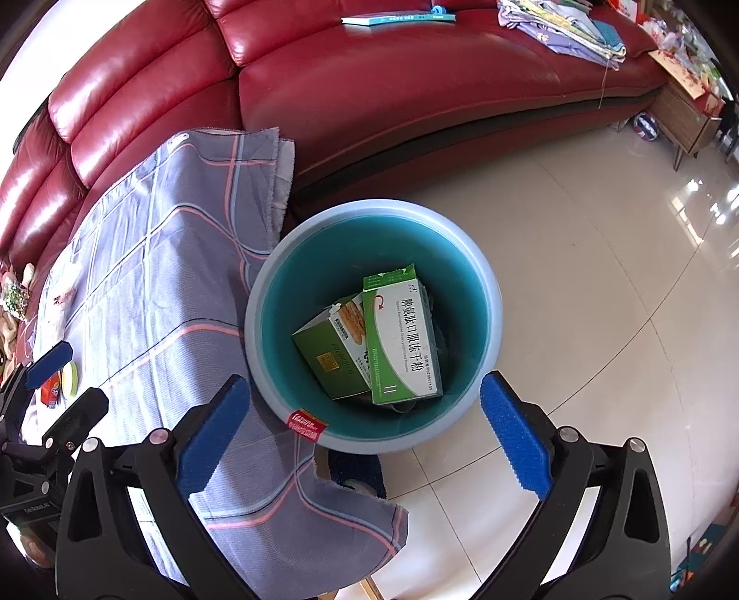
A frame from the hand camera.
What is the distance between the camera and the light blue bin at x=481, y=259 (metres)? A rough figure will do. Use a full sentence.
The depth of the light blue bin at x=481, y=259 is 0.23 m.
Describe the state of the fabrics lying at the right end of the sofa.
The fabrics are folded and stacked in a pile.
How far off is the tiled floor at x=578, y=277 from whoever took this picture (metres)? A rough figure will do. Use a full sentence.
The picture puts the tiled floor at x=578, y=277 at a depth of 0.62 m.
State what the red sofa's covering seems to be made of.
The sofa's covering seems to be made of shiny leather or imitation leather.
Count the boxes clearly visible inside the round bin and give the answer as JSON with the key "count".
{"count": 2}
